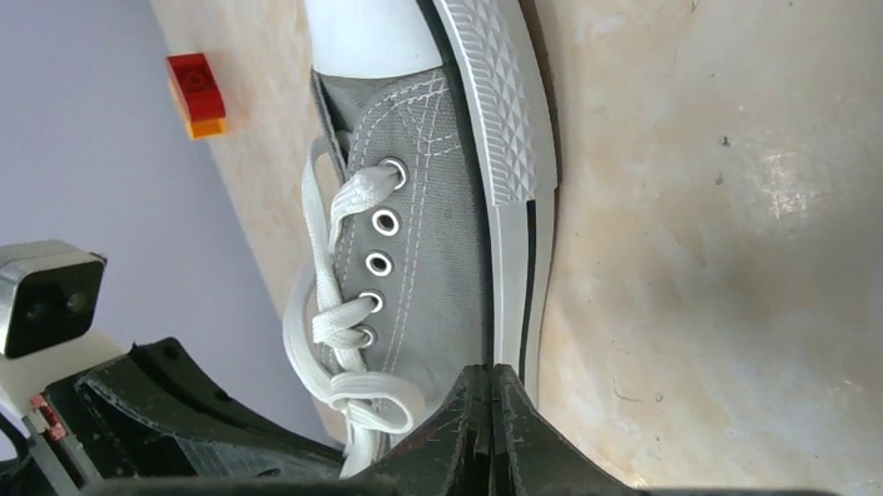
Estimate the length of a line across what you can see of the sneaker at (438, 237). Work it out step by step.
Physical span ≈ 8.0 cm
Opposite edges: (308, 229), (551, 245)
Span in the image = √((551 - 308)² + (245 - 229)²) = 244 px
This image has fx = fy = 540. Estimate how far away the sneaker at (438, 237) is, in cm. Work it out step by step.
Distance = focal length × physical span / span in the image = 540 × 8.0 / 244 = 17.7 cm
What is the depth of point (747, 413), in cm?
13.8
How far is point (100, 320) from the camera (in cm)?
64.8
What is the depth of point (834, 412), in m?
0.12
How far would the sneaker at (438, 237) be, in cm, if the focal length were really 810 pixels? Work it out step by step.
Distance = focal length × physical span / span in the image = 810 × 8.0 / 244 = 26.6 cm
